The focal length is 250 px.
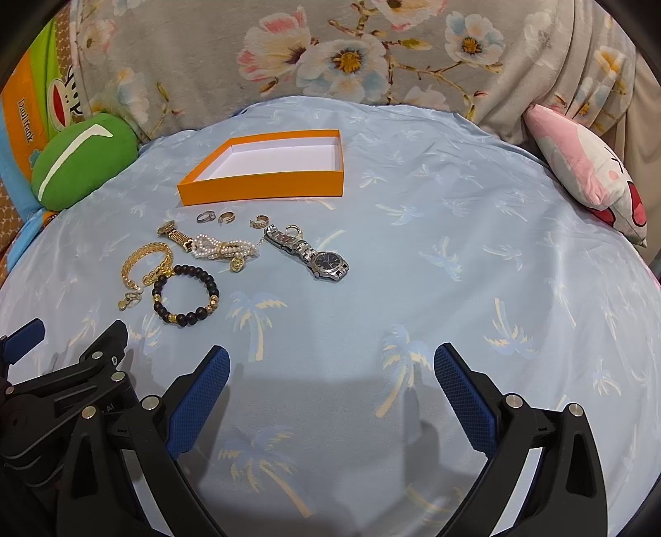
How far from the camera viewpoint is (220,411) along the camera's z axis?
0.387 feet

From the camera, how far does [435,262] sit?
0.656ft

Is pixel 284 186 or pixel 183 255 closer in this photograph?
pixel 183 255

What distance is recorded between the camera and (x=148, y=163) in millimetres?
417

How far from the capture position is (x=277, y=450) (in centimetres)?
10.5

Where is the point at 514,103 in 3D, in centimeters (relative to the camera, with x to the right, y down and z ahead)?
(47.5, -45.6, 42.1)

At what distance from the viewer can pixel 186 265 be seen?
19.3 cm

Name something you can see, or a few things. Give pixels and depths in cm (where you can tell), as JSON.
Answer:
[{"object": "pink pillow", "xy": [587, 169]}, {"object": "pearl bracelet", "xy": [222, 246]}, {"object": "dark bead bracelet", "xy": [186, 295]}, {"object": "gold bangle", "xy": [146, 264]}, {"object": "gold watch", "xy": [175, 235], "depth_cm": 23.0}, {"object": "silver watch", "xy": [308, 248], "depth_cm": 20.3}]

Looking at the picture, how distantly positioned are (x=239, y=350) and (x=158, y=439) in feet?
0.327

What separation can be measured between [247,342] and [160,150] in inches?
21.32

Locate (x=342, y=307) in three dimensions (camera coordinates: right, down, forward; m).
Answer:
(0.007, 0.020, 0.171)

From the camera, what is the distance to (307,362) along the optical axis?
0.143m

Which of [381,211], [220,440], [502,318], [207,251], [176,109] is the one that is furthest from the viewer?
[176,109]

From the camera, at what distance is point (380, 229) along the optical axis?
0.768 ft

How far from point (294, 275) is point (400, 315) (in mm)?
84

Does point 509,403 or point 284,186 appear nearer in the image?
point 509,403

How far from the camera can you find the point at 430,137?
0.424 m

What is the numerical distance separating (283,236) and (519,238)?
257 mm
